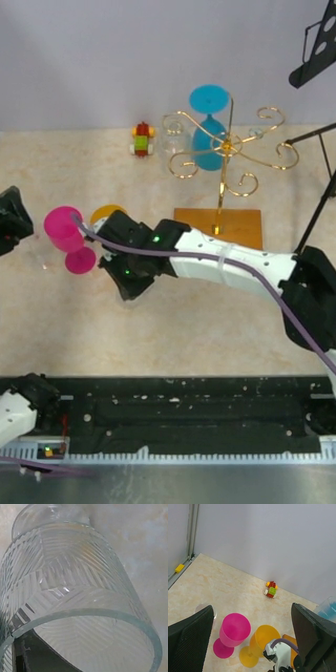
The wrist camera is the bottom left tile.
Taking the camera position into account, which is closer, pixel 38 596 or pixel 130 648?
pixel 38 596

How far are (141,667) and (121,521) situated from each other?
0.358 ft

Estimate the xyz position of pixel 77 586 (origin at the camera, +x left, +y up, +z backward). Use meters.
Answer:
(0.003, 0.001, -0.119)

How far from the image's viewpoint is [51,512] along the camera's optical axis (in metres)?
0.202

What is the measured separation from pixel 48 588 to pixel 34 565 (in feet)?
0.061

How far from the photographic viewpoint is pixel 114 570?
13.8 centimetres

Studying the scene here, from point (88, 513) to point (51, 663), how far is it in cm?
15.0

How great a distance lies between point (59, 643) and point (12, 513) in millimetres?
105

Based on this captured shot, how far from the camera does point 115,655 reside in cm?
15.1

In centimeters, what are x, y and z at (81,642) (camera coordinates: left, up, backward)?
(0.2, -2.9, -15.7)

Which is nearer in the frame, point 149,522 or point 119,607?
point 119,607

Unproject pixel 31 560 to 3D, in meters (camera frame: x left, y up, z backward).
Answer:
(0.025, 0.013, -0.133)

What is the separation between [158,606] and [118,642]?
0.100 m

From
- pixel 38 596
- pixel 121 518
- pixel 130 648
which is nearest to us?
pixel 38 596

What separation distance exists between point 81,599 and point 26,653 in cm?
3.5

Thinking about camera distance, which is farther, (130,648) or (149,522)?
(149,522)

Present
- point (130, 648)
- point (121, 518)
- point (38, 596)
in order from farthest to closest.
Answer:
point (121, 518) → point (130, 648) → point (38, 596)

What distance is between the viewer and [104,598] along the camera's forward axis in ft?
0.384

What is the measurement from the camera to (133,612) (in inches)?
4.70

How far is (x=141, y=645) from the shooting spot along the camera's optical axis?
142 millimetres

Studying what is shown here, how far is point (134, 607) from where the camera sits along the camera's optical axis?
125 millimetres

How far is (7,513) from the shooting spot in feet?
0.671

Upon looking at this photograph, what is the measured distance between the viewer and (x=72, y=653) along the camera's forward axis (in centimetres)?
15.6
